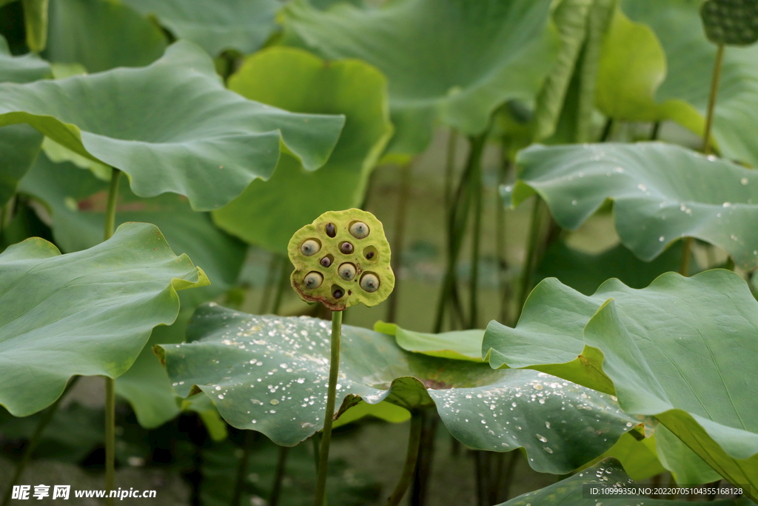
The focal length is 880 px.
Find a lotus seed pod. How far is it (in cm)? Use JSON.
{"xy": [349, 258], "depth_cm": 79.5}
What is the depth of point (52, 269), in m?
0.977
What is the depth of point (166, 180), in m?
1.078
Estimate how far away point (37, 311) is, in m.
0.941
